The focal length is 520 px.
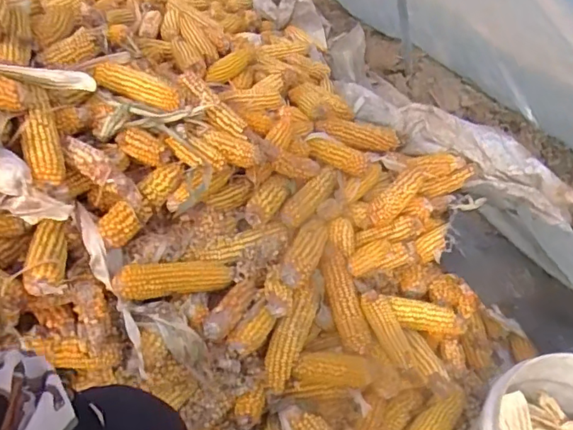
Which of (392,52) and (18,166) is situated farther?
(392,52)

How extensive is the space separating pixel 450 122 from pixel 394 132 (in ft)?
0.433

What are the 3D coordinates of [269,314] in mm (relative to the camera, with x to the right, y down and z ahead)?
(-26, 155, 806)

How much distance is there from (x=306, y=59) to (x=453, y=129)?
485mm

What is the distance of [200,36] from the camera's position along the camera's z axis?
46.13 inches

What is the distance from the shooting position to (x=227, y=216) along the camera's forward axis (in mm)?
903

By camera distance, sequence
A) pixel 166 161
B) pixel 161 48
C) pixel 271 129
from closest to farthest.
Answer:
pixel 166 161
pixel 271 129
pixel 161 48

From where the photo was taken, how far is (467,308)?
3.224ft

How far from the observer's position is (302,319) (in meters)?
0.821

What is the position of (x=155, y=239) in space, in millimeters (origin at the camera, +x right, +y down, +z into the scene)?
(-207, 39, 828)

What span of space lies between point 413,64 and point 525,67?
1.202ft

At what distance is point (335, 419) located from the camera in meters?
0.880

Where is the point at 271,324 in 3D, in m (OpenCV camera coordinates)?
(-0.022, 0.170, 0.808)

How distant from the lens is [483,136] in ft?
3.840

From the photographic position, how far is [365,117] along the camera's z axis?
130.6cm

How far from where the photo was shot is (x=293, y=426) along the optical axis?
0.800 metres

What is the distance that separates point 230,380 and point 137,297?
0.639 ft

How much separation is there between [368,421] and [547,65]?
133.7 centimetres

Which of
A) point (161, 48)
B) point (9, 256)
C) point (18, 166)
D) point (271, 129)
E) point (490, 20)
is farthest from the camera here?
point (490, 20)

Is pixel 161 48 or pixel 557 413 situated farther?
pixel 161 48

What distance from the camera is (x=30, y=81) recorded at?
738mm

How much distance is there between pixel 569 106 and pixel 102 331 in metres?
1.394

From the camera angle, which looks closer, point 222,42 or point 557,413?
point 557,413
